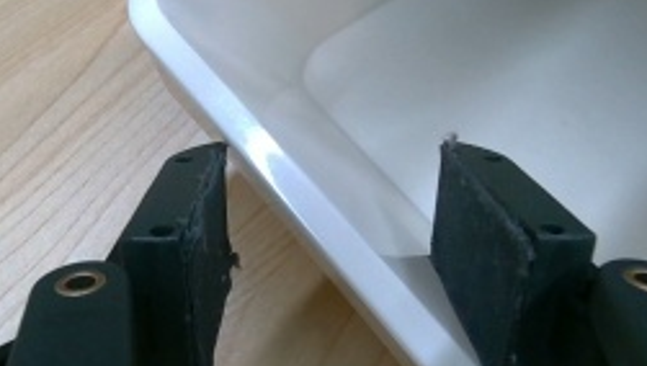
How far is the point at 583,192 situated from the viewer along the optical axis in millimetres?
153

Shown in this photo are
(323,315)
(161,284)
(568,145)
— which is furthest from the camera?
(568,145)

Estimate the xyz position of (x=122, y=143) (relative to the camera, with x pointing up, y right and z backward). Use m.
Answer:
(0.011, -0.056, -0.154)

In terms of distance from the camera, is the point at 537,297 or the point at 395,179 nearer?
the point at 537,297

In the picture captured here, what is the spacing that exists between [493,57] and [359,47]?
0.135ft

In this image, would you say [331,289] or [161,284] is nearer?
[161,284]

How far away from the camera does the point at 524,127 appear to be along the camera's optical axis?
0.541 feet

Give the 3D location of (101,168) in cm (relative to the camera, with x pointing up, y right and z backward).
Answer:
(0.4, -6.0, -15.0)

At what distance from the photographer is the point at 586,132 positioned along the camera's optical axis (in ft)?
0.542

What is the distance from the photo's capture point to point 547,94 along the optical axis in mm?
171

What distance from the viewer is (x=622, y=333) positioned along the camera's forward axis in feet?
0.219

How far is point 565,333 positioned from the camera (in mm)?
80

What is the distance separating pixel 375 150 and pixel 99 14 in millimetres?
98

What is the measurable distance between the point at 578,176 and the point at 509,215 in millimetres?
86

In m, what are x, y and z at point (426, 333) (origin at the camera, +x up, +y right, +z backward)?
(-0.023, 0.016, -0.086)

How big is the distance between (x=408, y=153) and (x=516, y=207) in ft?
0.244

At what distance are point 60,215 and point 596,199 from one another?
0.464ft

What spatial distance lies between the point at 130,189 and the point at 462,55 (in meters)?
0.107

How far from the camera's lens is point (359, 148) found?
0.157 m

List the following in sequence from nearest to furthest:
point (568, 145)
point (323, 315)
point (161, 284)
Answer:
point (161, 284), point (323, 315), point (568, 145)

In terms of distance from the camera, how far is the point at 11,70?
0.163 metres

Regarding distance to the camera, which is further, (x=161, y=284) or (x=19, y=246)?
(x=19, y=246)

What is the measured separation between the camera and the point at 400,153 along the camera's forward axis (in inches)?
6.18
